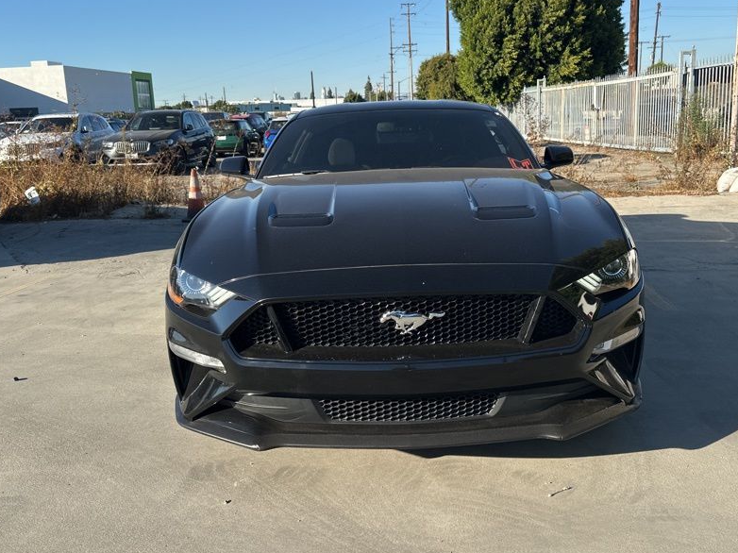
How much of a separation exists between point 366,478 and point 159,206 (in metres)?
8.70

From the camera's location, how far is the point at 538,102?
2742 centimetres

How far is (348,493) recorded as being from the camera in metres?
2.88

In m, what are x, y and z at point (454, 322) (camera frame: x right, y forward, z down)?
(0.31, 2.57, 0.16)

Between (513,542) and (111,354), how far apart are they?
2.99 m

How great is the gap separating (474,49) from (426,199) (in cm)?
2907

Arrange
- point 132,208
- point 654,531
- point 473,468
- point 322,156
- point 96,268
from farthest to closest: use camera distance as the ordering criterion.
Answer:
point 132,208 → point 96,268 → point 322,156 → point 473,468 → point 654,531

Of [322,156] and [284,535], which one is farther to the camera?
[322,156]

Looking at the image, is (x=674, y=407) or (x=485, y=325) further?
(x=674, y=407)

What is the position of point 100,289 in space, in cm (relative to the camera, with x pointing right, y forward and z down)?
(-233, 630, 11)

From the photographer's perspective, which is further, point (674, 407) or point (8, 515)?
point (674, 407)

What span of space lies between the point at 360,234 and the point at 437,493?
1.07 metres

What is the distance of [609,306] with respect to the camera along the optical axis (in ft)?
8.76

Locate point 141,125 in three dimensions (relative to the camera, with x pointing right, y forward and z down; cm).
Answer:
(-573, 1808, -380)

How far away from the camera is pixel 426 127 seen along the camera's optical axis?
4568 mm

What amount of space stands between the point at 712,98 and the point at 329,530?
15.6 m

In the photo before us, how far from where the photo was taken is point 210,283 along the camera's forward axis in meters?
2.74

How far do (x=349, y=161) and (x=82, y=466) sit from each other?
2239mm

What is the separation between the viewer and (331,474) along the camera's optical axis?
9.91 ft

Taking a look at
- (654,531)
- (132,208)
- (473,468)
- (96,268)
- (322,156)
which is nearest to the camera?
(654,531)

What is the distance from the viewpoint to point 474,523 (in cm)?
264

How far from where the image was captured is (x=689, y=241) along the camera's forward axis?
712 centimetres

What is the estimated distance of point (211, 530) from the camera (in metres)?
2.67
